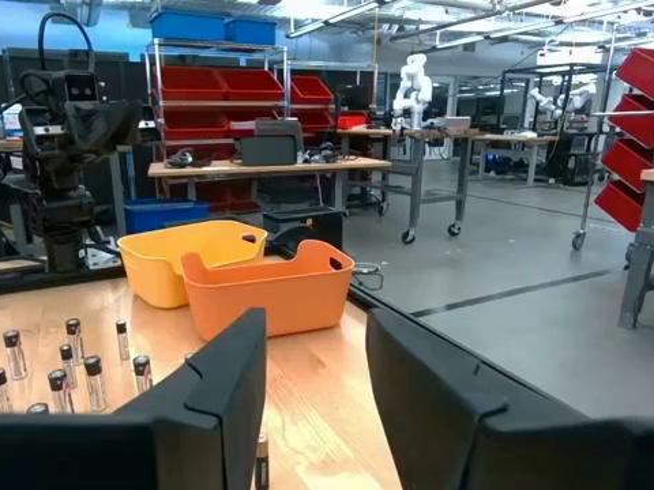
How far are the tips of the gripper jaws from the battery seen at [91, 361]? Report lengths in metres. 0.333
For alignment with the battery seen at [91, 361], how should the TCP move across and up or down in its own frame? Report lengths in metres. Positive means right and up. -0.173, -0.171
